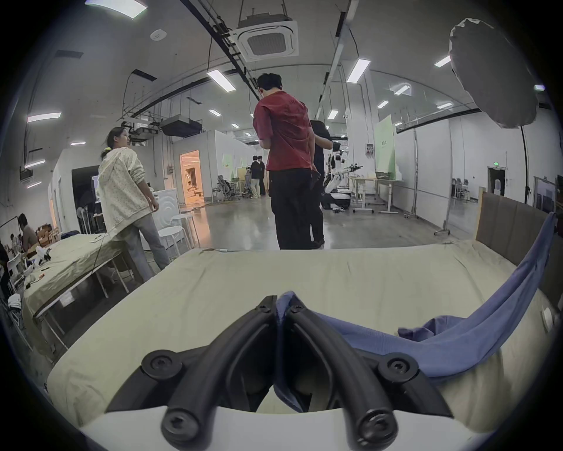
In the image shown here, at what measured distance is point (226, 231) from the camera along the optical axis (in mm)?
2877

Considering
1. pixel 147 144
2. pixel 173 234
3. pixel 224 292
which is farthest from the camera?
pixel 147 144

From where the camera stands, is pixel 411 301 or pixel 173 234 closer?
pixel 411 301

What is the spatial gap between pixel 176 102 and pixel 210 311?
28.586 feet

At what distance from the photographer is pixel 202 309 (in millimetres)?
452

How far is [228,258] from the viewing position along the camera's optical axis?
791 mm

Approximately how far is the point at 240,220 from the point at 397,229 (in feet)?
10.037

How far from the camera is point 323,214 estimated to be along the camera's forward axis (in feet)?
11.421

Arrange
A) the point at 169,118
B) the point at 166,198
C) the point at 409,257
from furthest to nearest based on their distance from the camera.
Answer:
the point at 169,118 > the point at 166,198 > the point at 409,257

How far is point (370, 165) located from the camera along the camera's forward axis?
501.4 centimetres

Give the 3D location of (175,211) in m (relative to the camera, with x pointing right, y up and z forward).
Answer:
(-1.630, 0.221, 2.228)

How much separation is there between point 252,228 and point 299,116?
224.4 centimetres

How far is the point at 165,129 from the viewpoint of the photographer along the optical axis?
461.8 cm

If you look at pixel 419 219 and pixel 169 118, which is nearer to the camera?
pixel 419 219

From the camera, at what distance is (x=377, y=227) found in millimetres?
2433

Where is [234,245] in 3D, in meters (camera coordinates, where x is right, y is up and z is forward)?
(-0.665, -0.264, 2.270)

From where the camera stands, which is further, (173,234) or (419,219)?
(419,219)

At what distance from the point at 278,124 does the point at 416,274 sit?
3.635 ft

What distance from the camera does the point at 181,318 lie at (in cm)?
40.3

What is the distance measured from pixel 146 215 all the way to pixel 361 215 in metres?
3.448

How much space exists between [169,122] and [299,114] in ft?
20.463

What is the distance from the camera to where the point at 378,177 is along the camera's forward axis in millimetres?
3086

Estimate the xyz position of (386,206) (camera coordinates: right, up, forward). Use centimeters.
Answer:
(264.7, 48.8, 364.6)
